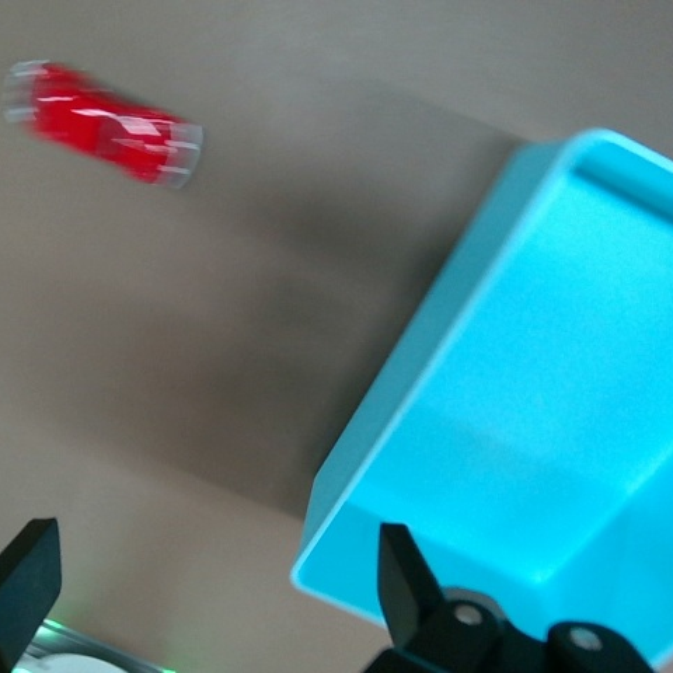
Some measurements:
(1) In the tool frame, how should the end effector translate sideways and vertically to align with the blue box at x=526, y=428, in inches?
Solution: right by 8.4 inches; down by 1.4 inches
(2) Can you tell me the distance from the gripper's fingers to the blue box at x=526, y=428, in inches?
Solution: 12.6 inches
